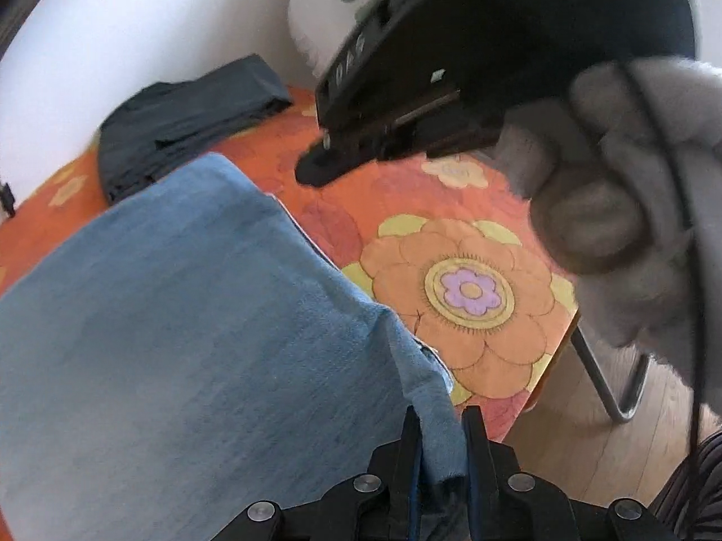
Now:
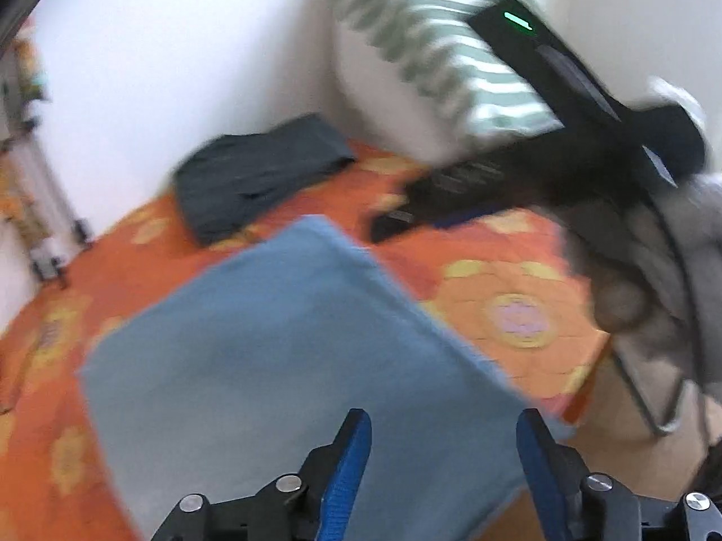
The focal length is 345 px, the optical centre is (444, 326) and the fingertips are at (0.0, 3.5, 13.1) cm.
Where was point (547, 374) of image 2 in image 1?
[502, 365]
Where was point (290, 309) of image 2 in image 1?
[168, 271]
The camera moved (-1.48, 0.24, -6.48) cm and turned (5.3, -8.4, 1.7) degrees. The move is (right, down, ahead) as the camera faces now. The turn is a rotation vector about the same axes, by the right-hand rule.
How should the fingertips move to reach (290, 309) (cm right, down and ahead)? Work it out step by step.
Same point in image 1: (168, 271)
Lens distortion: too large to triangulate
Depth: about 22.8 cm
Right of the camera: about -11.0 cm
Down from the camera: about -1.2 cm
Offset = (right, down, depth) - fingertips = (-11.0, -1.2, 22.8) - (0.0, 3.5, 13.1) = (-11.0, -4.7, 9.7) cm
Is that point where the fingertips would close? no
